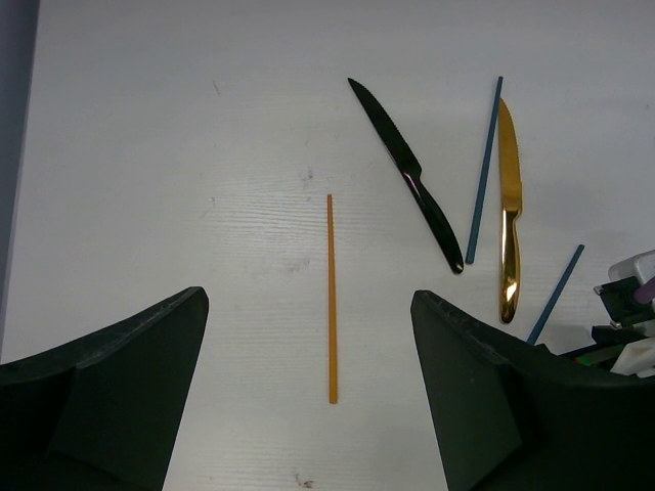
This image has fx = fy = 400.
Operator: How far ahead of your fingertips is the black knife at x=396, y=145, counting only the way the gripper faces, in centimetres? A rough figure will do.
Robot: 24 centimetres
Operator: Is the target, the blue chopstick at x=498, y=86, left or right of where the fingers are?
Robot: right
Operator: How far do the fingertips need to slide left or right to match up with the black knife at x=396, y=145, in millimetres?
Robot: right by 74 millimetres
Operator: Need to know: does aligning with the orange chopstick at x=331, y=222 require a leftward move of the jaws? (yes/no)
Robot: no
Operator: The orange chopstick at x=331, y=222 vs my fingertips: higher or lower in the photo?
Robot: higher
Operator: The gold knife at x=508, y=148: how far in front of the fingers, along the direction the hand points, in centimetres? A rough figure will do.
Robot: 23 centimetres
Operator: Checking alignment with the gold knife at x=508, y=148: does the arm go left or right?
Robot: right
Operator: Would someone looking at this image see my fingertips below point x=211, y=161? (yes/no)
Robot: yes
